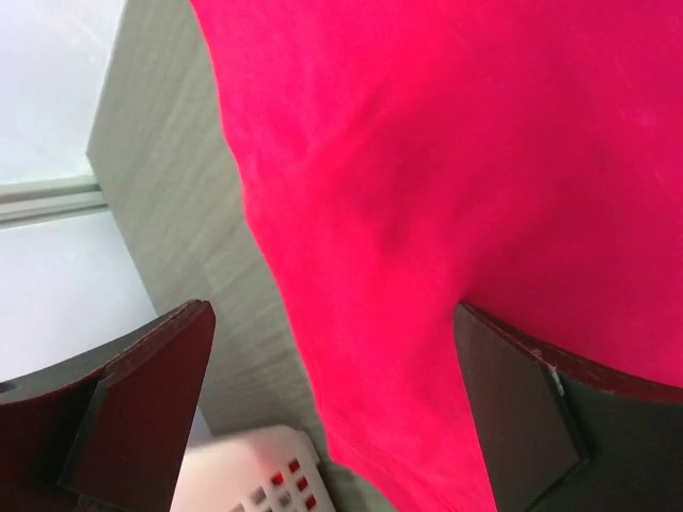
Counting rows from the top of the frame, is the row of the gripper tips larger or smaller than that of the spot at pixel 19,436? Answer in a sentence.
The row number is smaller for the gripper tips.
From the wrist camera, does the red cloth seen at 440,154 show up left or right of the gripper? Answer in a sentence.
In the photo, the red cloth seen at 440,154 is found to the right of the gripper.
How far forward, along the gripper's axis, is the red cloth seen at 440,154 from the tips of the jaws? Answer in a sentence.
The forward distance from the fingertips along the gripper's axis to the red cloth seen at 440,154 is 3.5 centimeters.
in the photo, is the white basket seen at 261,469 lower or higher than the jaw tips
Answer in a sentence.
In the photo, the white basket seen at 261,469 appears lower than the jaw tips.
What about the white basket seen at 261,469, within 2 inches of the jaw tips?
no
